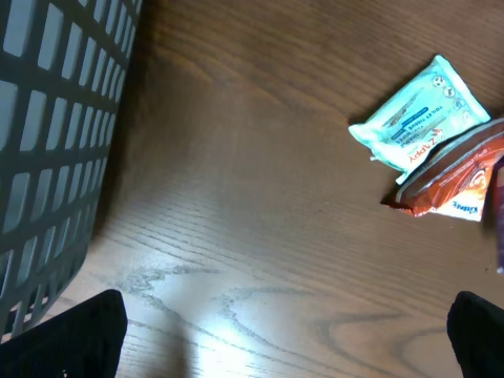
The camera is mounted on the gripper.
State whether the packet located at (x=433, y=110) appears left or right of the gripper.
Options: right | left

right

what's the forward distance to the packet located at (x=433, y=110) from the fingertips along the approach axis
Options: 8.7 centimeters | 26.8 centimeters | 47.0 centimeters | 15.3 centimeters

26.8 centimeters

